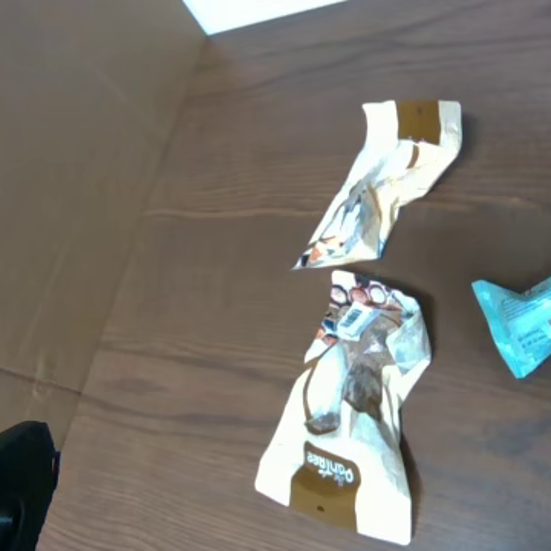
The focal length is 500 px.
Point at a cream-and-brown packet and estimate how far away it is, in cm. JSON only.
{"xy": [332, 467], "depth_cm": 42.1}
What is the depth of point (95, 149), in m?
0.64
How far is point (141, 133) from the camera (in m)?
0.71
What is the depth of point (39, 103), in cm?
56.9
